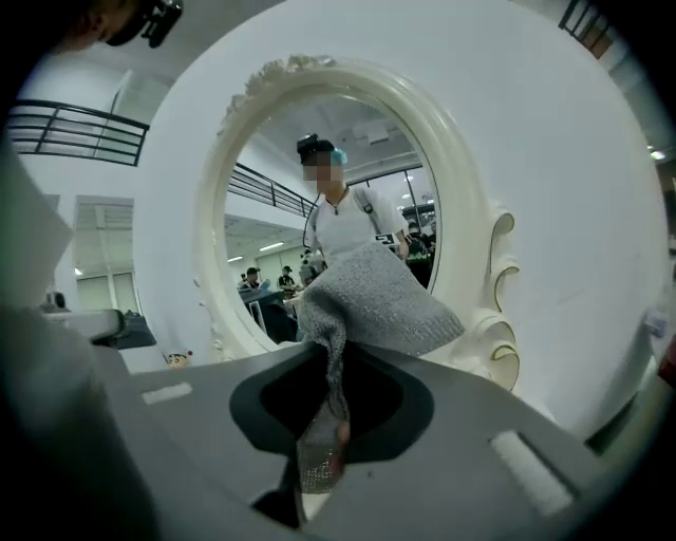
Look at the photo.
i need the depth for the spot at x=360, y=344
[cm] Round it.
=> 9 cm
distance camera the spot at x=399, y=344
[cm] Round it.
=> 9 cm
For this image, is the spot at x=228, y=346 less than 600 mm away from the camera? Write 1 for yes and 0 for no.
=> 1
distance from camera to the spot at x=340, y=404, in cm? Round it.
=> 9 cm
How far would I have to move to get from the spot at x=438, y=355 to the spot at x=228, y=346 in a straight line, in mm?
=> 425 mm
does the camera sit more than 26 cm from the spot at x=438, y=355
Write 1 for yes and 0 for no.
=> 0
